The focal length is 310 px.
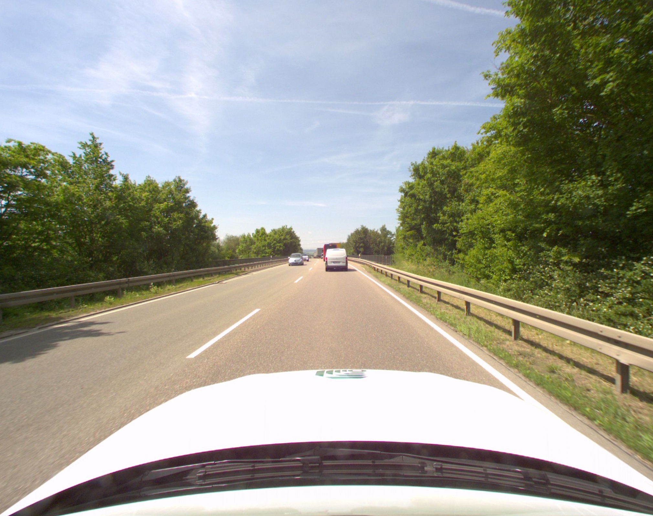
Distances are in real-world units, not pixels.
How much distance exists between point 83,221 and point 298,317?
13.1 metres

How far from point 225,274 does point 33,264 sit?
35.1 ft

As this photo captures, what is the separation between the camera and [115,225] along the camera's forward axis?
16.3 m

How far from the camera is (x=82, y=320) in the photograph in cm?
792

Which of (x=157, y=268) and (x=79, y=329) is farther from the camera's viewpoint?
(x=157, y=268)

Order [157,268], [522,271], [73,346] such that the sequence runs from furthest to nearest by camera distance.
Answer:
[157,268]
[522,271]
[73,346]

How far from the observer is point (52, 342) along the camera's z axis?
5914 mm

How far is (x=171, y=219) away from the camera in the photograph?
68.5 feet

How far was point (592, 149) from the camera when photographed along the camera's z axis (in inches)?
241

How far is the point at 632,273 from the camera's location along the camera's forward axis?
5880 millimetres

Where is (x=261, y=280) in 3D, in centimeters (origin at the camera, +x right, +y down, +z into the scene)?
(-376, 131, 1860)

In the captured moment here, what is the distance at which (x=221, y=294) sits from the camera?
12390 millimetres

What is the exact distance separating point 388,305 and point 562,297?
4.17 metres

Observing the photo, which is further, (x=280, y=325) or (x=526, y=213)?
(x=526, y=213)

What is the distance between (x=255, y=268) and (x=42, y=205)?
1998 centimetres

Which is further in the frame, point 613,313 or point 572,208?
point 572,208

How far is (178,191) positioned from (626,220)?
80.7ft

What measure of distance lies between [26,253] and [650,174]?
19.9 metres

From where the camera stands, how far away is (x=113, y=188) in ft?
54.7

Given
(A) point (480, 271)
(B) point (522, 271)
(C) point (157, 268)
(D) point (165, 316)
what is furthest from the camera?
(C) point (157, 268)

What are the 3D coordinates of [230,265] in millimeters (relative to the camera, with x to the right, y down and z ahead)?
(-7480, 590, 24827)

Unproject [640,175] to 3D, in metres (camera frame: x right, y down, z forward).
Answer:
(5.63, -1.46, 5.38)

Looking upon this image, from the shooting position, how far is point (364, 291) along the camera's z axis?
12.2 m
